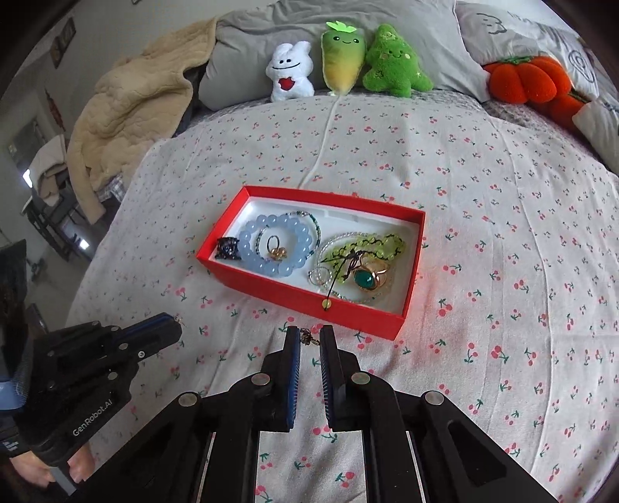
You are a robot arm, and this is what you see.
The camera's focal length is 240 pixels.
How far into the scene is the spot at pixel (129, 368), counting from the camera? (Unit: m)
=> 0.098 m
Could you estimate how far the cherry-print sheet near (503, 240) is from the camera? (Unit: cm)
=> 18.6 cm
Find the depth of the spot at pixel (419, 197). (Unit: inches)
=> 9.3 in
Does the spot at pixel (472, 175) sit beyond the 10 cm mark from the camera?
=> Yes
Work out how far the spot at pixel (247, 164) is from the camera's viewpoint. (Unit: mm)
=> 355 mm
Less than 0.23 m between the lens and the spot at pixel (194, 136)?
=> No
